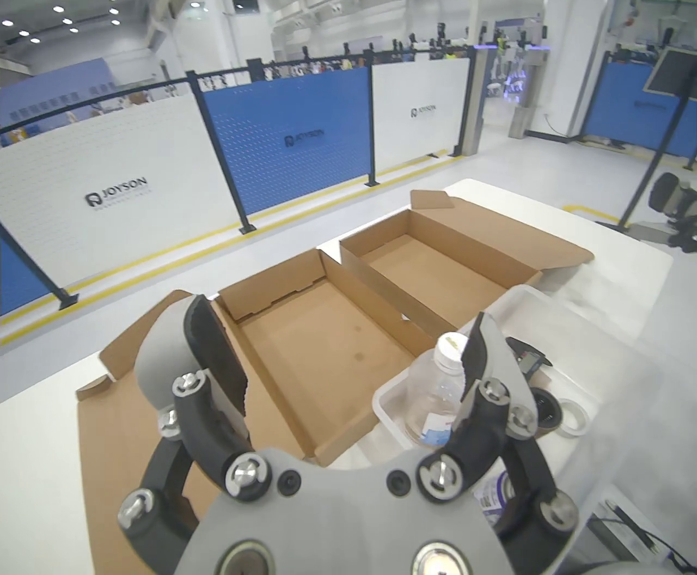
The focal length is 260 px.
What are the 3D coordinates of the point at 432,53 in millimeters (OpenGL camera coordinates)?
(913, 2543, -2539)

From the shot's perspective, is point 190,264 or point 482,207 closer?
point 482,207

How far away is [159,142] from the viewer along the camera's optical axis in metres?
1.744

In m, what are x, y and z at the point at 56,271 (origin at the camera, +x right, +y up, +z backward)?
(-2.124, 0.203, -1.784)

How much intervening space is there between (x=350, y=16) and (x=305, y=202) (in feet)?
8.810

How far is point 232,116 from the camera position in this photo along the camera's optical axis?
6.226 feet

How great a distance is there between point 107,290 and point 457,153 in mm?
4002

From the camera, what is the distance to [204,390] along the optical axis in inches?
3.19

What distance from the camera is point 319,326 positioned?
1.548 feet

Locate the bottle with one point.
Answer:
(435, 390)

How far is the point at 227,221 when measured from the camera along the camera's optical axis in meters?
2.339

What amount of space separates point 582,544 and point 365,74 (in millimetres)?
3023

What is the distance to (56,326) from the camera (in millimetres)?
1676

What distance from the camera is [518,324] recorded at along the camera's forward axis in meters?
0.414

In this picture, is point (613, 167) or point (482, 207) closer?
point (482, 207)

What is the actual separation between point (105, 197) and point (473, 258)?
2369mm

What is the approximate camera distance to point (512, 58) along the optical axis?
3355 mm

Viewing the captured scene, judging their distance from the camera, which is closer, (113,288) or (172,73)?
(113,288)
